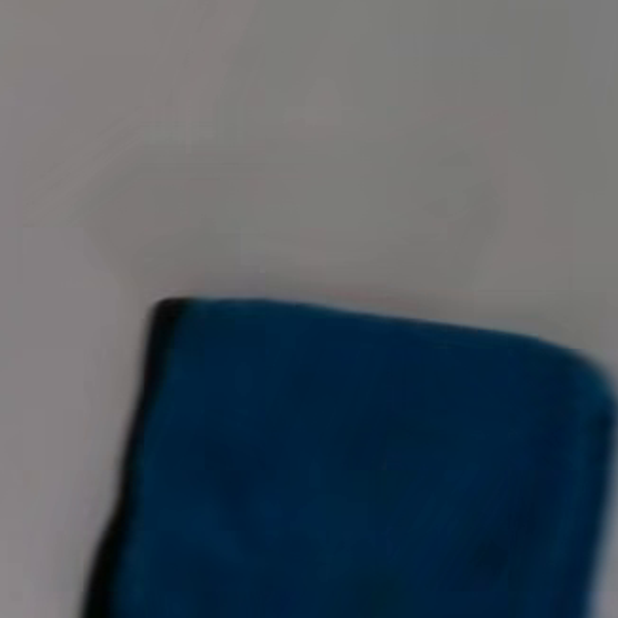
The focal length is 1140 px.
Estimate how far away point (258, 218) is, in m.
0.32
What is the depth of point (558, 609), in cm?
25.6
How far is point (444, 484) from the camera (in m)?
0.27
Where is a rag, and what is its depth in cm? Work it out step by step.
Pixel: (359, 471)
Edges: (124, 475), (611, 475)
Size in the image = 611 - 124 = 487 px
True size ~ 11.9 cm
Depth = focal length * true size / size in the image = 1140 * 11.9 / 487 = 27.9 cm
